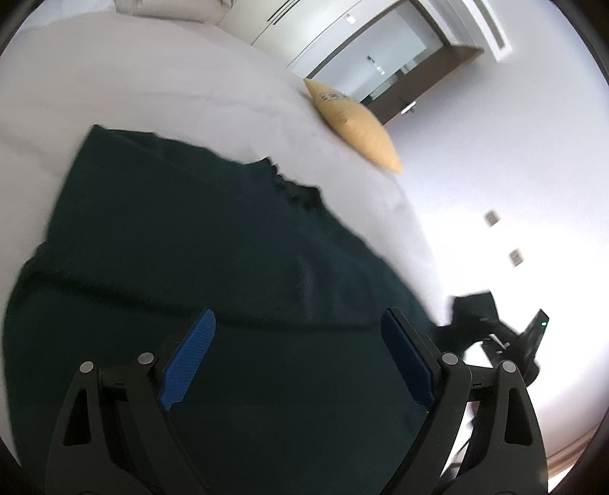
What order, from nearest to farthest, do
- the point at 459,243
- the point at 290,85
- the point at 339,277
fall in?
the point at 339,277
the point at 290,85
the point at 459,243

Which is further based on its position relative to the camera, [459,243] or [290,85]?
[459,243]

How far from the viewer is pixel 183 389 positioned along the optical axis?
0.215 ft

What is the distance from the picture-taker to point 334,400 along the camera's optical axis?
192 millimetres

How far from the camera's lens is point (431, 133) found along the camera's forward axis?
6.078 feet

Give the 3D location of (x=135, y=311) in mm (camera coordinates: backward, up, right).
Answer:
(-124, -43, -106)

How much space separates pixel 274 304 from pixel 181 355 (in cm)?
13.7

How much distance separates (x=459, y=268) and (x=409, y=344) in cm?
180.2

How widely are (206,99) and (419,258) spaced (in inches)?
26.28

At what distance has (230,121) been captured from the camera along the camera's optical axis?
0.359 metres

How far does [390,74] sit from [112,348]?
13.608 ft

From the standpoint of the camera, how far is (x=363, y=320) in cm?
28.3

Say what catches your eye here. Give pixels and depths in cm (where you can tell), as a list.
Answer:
- dark green sweater [213,266]: 18.2 cm
- yellow cushion [353,126]: 70.9 cm
- dark-framed doorway [396,57]: 247.5 cm
- bed stand pale wardrobe doors [289,27]

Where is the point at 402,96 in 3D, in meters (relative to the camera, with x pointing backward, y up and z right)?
(-2.060, 1.671, 1.177)

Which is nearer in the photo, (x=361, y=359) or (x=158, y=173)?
(x=158, y=173)

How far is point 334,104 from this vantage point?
29.07 inches

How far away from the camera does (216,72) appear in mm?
454

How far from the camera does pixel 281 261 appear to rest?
240 millimetres
